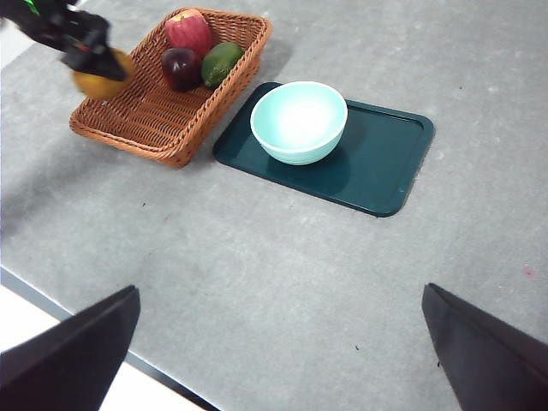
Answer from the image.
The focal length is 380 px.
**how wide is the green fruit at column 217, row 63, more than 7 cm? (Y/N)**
N

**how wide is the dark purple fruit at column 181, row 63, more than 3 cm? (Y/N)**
Y

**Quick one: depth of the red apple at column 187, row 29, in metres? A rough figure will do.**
about 0.59 m

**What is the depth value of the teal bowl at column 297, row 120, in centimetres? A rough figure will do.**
about 52 cm

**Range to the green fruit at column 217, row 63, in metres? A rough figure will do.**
about 0.56 m

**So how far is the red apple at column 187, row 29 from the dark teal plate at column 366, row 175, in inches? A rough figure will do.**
about 14 in

